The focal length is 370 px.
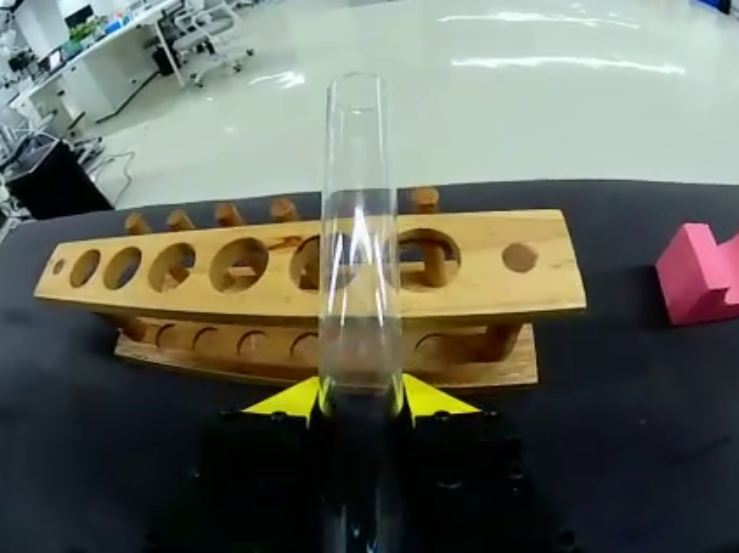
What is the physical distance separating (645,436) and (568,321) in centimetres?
7.4

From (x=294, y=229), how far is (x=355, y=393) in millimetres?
58

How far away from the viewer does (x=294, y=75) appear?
2.163 meters

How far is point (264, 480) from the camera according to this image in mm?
68

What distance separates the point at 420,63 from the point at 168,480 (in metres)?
2.348

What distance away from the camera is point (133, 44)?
255.0 cm

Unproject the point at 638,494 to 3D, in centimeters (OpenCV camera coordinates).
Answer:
(11.9, 10.2, 11.1)

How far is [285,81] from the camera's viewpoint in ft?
7.016

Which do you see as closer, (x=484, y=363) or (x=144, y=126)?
(x=484, y=363)

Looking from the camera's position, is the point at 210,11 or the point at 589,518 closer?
the point at 589,518

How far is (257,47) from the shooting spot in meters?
2.655

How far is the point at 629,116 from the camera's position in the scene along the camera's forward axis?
1451 millimetres

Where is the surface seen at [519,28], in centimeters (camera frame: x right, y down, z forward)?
(112.1, -181.0, 210.9)

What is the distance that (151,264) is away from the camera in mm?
126

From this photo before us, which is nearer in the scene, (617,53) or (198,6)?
(617,53)

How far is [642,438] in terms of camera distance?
4.92 inches

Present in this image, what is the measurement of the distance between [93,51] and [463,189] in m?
3.771
